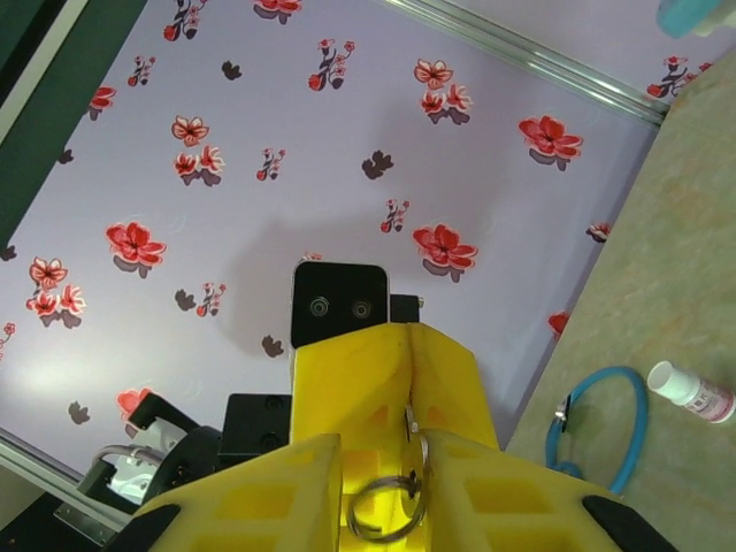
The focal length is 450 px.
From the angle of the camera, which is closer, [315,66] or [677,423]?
[677,423]

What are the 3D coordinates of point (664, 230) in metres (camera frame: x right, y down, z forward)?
(0.358, -0.057, 0.543)

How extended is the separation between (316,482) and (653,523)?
385 mm

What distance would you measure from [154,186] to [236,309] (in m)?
0.275

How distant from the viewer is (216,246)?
801 mm

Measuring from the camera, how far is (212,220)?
806mm

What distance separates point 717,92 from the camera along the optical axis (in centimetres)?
59.0

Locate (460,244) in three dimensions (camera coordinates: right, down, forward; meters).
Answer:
(0.157, -0.057, 0.789)

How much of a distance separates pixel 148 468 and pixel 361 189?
22.60 inches

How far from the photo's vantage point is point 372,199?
80.3 cm

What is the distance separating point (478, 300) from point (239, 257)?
0.428m

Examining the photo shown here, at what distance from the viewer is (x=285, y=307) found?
0.787 meters

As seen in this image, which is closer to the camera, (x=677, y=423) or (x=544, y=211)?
(x=677, y=423)

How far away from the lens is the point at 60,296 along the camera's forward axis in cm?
79.8

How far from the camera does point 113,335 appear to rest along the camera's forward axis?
2.587 ft

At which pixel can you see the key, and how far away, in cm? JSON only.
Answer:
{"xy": [413, 435], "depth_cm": 8.8}

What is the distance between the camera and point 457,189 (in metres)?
0.799

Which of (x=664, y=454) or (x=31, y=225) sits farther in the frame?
(x=31, y=225)
